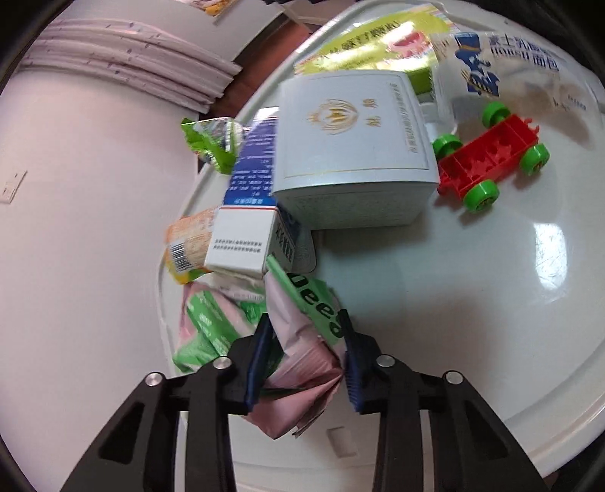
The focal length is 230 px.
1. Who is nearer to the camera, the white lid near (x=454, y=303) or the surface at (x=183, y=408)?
I'd say the surface at (x=183, y=408).
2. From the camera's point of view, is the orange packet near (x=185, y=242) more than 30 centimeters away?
No
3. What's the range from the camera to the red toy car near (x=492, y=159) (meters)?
Roughly 0.069 meters.
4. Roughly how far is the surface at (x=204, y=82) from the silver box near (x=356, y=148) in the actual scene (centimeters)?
I get 172.3 centimeters.
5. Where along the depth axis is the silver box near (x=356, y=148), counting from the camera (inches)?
Somewhere near 2.7 inches.
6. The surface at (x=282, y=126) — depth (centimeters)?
I'd estimate 7.9 centimeters.
